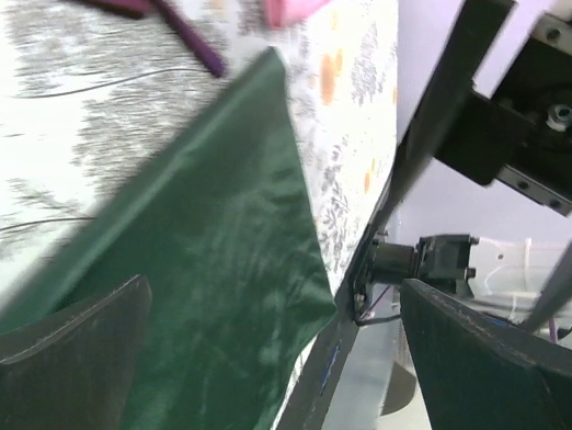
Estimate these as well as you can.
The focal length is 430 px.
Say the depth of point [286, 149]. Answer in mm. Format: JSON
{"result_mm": 311}
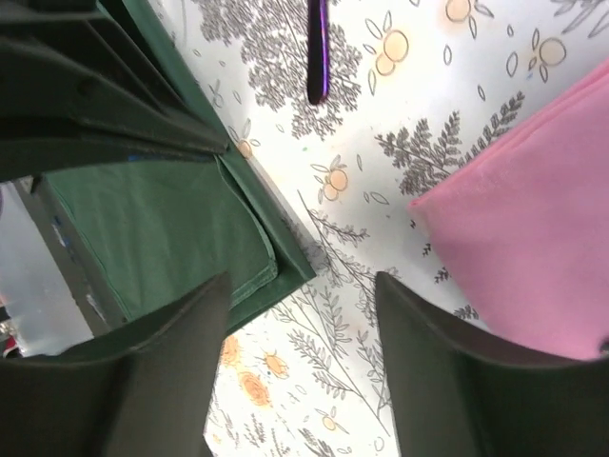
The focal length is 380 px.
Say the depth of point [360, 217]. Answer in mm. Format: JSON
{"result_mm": 172}
